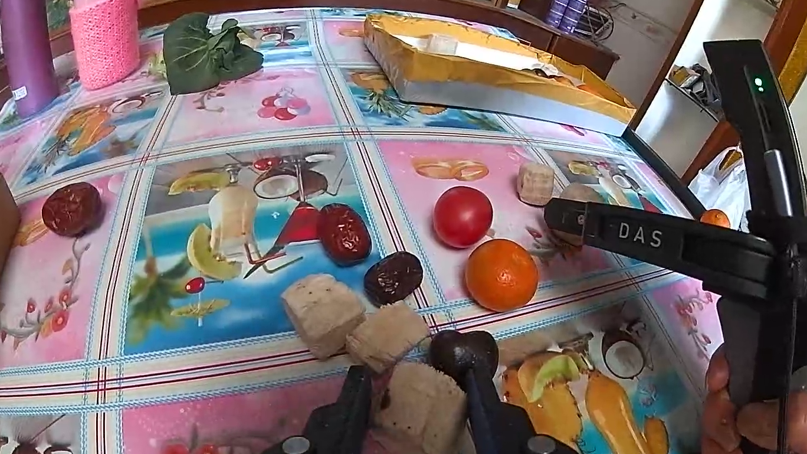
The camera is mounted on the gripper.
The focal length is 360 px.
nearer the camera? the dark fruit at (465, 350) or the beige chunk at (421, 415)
The beige chunk

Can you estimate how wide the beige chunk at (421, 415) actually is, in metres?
0.026 m

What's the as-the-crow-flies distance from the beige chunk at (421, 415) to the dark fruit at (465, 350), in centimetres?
3.3 cm

